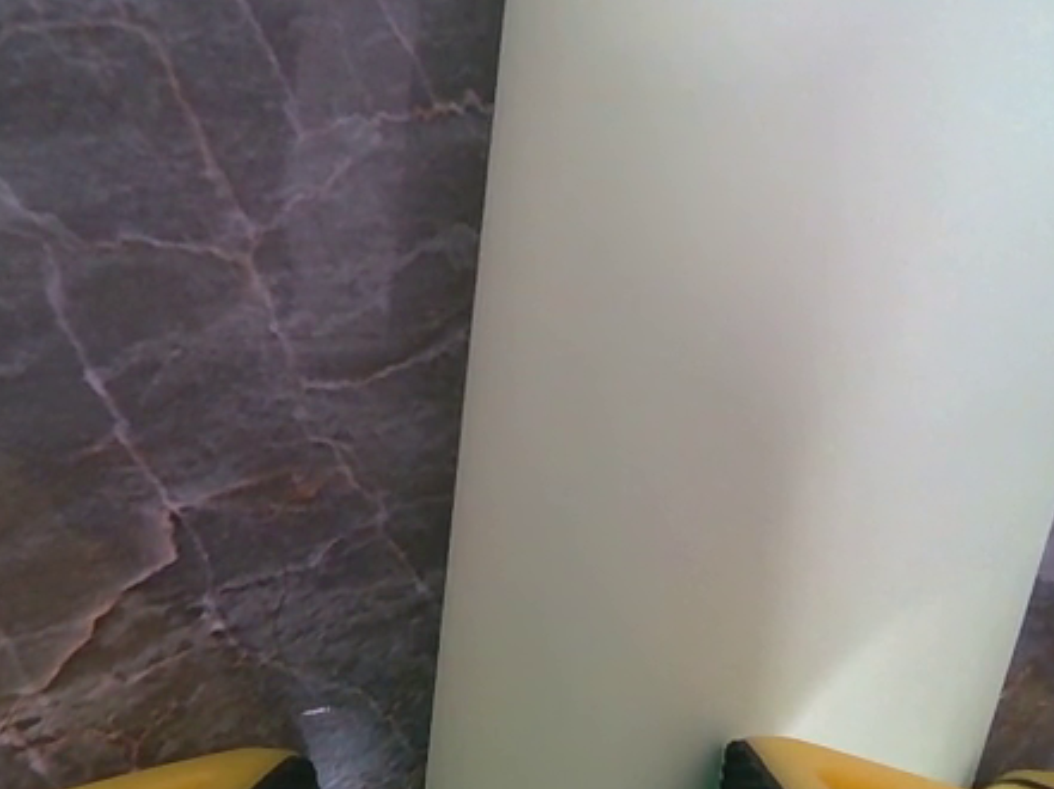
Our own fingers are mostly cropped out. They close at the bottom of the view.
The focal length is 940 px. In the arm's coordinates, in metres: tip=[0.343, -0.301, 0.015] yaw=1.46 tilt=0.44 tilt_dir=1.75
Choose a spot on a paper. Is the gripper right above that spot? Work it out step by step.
Paper: at (828, 158)
Spot straight below the gripper: (500, 767)
Gap right in the image ≈ 0.036 m
Gap up in the image ≈ 0.058 m
Image right, in the arm's axes = (cos(yaw), sin(yaw)) = (cos(1.46), sin(1.46)) = (0.111, 0.994)
Image up, in the arm's axes = (-sin(yaw), cos(yaw)) = (-0.994, 0.111)
Move = gap right × image right + gap up × image up = 0.036 × (0.111, 0.994) + 0.058 × (-0.994, 0.111) = (-0.054, 0.042) m
Goal = tip + move = (0.343, -0.301) + (-0.054, 0.042) = (0.289, -0.259) m
Length of the move = √((-0.054)² + 0.042²) = 0.068 m
Lined up (within 0.02 m)? 0.068 ≥ 0.02, so no
